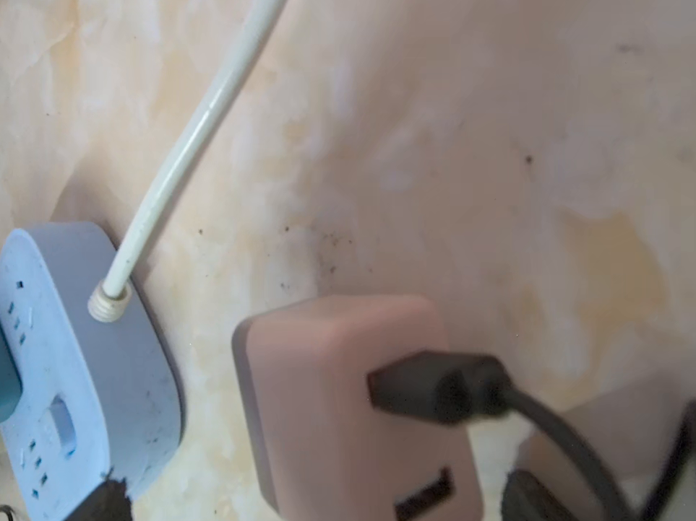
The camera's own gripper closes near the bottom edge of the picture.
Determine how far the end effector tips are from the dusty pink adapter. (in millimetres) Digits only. 25
